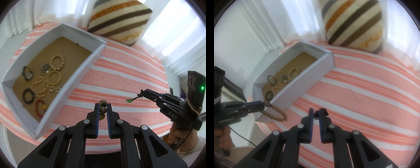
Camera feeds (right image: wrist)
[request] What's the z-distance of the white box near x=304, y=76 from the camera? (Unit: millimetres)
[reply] Approximately 314 mm
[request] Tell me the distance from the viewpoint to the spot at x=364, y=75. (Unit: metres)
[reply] Approximately 0.324 m
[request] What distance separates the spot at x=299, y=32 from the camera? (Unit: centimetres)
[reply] Approximately 54.9 cm
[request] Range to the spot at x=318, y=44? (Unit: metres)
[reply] Approximately 0.554 m
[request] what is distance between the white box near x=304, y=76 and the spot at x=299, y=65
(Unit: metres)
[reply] Approximately 0.213 m
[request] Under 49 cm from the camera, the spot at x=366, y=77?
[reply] Yep
